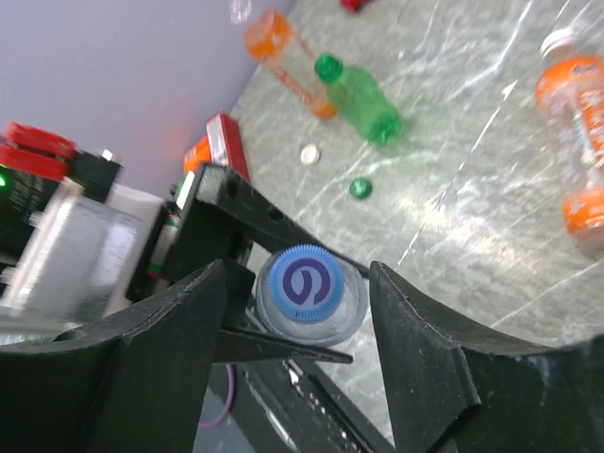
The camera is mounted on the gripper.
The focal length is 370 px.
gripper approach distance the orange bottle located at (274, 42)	39 cm
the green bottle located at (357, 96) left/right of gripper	right
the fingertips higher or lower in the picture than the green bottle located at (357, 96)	lower
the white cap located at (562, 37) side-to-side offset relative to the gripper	right: 26 cm
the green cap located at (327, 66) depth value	41 cm
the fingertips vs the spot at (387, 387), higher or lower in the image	higher
